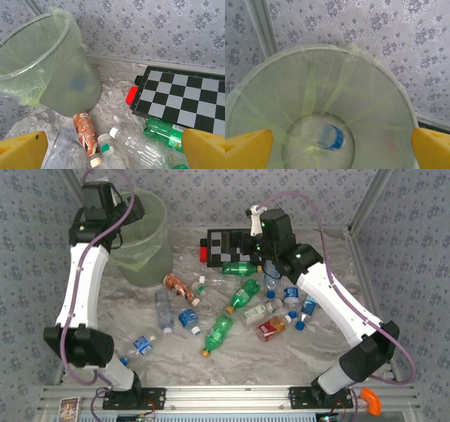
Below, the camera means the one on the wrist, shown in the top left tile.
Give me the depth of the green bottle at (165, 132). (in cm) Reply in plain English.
Along the camera's viewing axis, the green bottle at (165, 132) is 34.1 centimeters out.

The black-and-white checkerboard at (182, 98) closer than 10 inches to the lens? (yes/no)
no

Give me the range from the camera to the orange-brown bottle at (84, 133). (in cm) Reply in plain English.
The orange-brown bottle at (84, 133) appears at a camera distance of 41.0 centimeters.

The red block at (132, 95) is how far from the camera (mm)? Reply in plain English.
The red block at (132, 95) sits 464 millimeters from the camera.

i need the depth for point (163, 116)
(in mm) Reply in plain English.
The distance from the camera to point (163, 116) is 381 millimeters.

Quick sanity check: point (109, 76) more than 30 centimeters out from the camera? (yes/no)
yes

